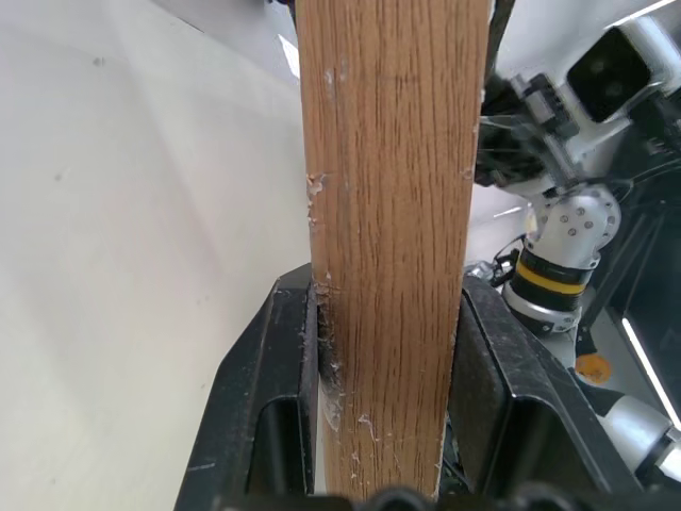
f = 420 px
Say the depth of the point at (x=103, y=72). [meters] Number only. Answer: 0.196
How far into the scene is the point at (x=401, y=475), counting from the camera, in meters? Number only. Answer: 0.093
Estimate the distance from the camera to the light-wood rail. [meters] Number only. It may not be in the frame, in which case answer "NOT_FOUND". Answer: 0.069
